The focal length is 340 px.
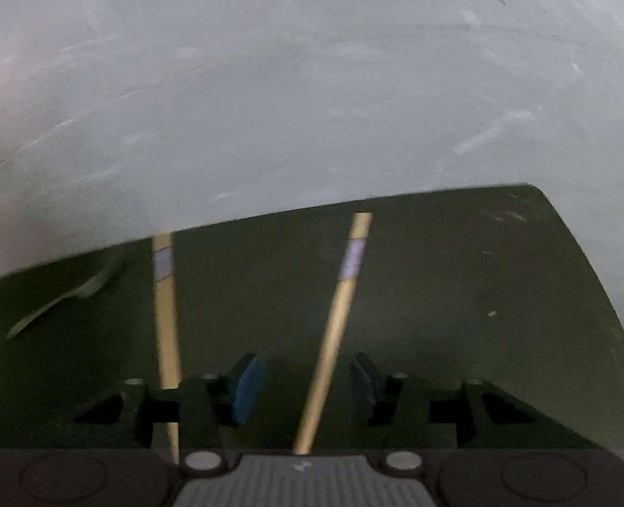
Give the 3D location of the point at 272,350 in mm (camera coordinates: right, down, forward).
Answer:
(-23, 57, 193)

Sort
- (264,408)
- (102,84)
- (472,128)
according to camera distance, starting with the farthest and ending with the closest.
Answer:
(472,128), (102,84), (264,408)

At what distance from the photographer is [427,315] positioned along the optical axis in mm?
191

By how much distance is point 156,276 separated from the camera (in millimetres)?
251

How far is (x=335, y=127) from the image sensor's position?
23.3 centimetres

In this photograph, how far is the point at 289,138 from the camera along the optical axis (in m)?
0.239

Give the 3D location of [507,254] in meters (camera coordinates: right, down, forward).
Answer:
(0.135, -0.001, 0.209)

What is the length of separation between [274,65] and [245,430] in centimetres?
21.9

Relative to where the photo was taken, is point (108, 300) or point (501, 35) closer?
point (501, 35)

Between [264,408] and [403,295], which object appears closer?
[264,408]

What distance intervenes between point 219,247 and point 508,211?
22.9 cm

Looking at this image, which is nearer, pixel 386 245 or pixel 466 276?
pixel 466 276

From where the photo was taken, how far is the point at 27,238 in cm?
28.9

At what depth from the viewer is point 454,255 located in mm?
217

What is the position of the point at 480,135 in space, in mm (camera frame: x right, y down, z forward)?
(131, -94, 234)

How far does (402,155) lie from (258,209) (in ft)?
0.412

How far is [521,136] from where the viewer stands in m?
0.231

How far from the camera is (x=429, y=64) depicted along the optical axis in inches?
7.71

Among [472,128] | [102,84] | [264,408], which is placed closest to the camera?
[264,408]

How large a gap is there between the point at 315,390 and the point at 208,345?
75 millimetres

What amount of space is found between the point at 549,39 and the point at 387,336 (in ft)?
0.799

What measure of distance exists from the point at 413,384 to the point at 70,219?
0.336 metres

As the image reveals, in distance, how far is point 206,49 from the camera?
7.30 inches
